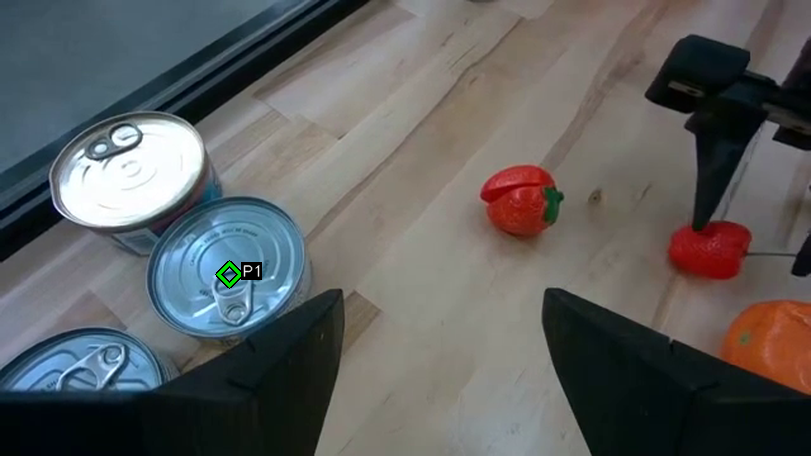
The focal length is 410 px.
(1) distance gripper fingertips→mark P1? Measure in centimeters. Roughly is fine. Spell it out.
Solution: sixteen centimetres
